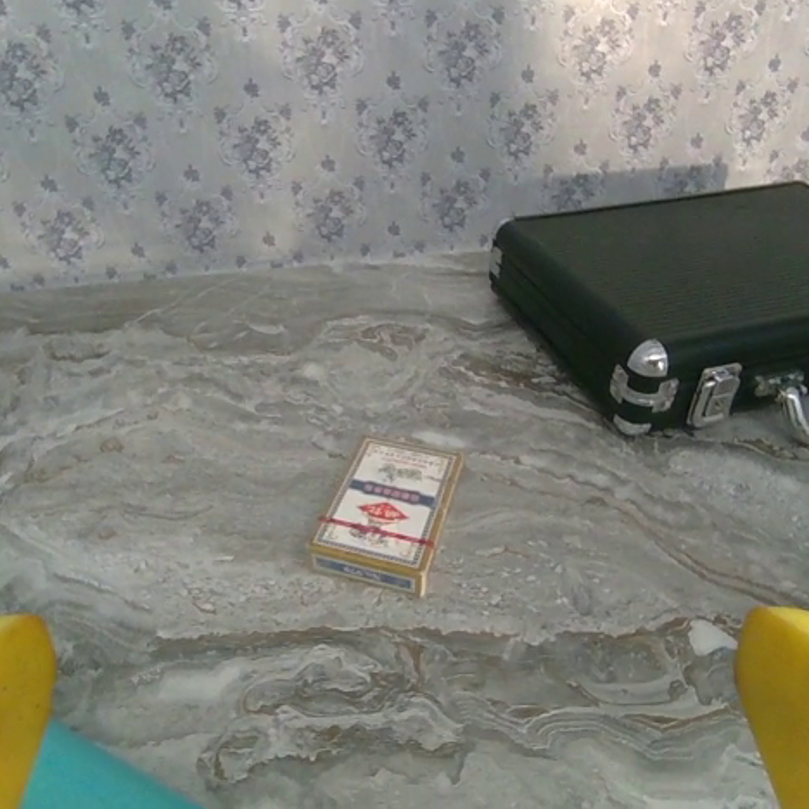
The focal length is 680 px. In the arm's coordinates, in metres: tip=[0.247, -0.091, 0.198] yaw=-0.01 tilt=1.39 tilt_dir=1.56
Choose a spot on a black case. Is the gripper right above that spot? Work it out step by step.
Black case: at (694, 308)
Where the gripper would land: below the image
Gap right in the image ≈ 0.185 m
Gap up in the image ≈ 0.309 m
Image right, in the arm's axes = (cos(yaw), sin(yaw)) = (cos(-0.01), sin(-0.01)) = (1.000, -0.010)
Image up, in the arm's axes = (-sin(yaw), cos(yaw)) = (0.010, 1.000)
Move = gap right × image right + gap up × image up = 0.185 × (1.000, -0.010) + 0.309 × (0.010, 1.000) = (0.188, 0.307) m
Target = tip + move = (0.247, -0.091) + (0.188, 0.307) = (0.435, 0.216) m
Distance to move = √(0.188² + 0.307²) = 0.360 m
Lined up (within 0.02 m)? 0.360 ≥ 0.02, so no
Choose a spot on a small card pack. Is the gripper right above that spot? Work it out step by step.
Small card pack: at (379, 531)
Where the gripper would land: below the image
Gap right in the image ≈ -0.004 m
Gap up in the image ≈ 0.176 m
Image right, in the arm's axes = (cos(yaw), sin(yaw)) = (cos(-0.01), sin(-0.01)) = (1.000, -0.010)
Image up, in the arm's axes = (-sin(yaw), cos(yaw)) = (0.010, 1.000)
Move = gap right × image right + gap up × image up = -0.004 × (1.000, -0.010) + 0.176 × (0.010, 1.000) = (-0.002, 0.176) m
Target = tip + move = (0.247, -0.091) + (-0.002, 0.176) = (0.245, 0.085) m
Distance to move = √((-0.002)² + 0.176²) = 0.176 m
Lined up (within 0.02 m)? 0.176 ≥ 0.02, so no
